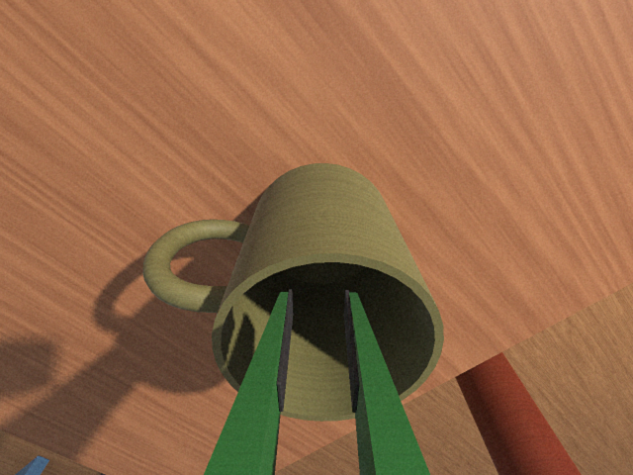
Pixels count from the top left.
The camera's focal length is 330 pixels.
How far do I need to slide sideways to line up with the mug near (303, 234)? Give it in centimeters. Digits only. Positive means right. -0.5
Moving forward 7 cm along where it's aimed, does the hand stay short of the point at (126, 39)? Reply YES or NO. YES.
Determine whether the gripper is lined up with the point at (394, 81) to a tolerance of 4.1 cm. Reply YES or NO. NO.
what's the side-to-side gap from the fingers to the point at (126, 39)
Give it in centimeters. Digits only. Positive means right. -8.7
